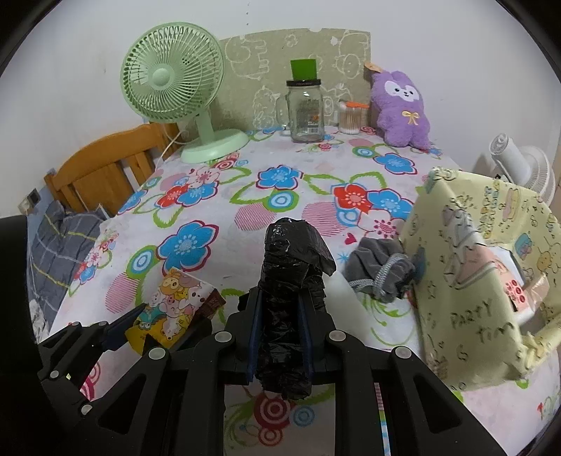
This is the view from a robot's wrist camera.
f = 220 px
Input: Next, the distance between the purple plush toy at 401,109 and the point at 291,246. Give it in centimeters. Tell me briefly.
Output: Straight line: 45.7 cm.
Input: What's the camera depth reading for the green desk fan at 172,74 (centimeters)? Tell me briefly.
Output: The depth is 25.3 cm.
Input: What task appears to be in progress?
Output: The gripper appears to be handling a small item with a colourful cartoon picture above the table.
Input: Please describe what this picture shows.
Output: The picture shows a black robotic gripper over a table with a floral tablecloth, on which there are a green fan, a glass jar with a green lid, a purple plush toy, a crumpled dark item and a patterned open box.
